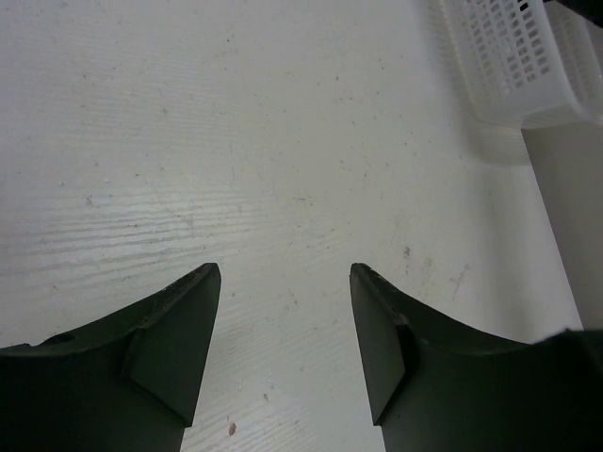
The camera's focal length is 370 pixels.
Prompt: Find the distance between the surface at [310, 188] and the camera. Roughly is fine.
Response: 262 millimetres.

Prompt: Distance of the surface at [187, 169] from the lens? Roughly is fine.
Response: 208 millimetres.

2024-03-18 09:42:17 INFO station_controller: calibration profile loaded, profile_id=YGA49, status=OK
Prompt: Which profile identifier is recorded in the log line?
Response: YGA49

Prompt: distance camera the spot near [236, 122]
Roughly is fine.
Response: 235 millimetres.

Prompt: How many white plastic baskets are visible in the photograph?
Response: One white plastic basket is visible.

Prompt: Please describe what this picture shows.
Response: The picture shows two black gripper fingers over a scuffed, pale surface, with part of a white perforated plastic basket at the upper right.

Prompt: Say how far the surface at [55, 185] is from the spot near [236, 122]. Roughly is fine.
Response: 111 millimetres.

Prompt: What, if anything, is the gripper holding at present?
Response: The gripper is not holding anything.

